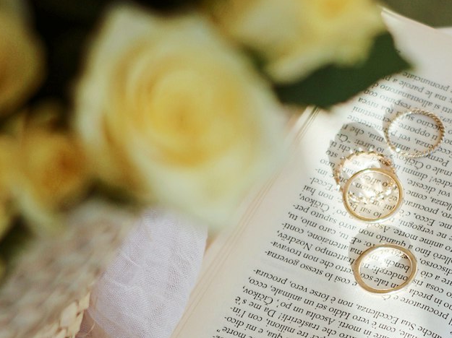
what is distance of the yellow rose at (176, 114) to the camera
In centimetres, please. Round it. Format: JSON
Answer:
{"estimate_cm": 40}
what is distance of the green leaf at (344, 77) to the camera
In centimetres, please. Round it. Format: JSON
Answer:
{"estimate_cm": 47}
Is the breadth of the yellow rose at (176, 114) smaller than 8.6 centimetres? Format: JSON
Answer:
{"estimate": true}
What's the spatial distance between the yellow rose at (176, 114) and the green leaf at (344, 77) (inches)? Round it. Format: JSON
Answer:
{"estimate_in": 3}
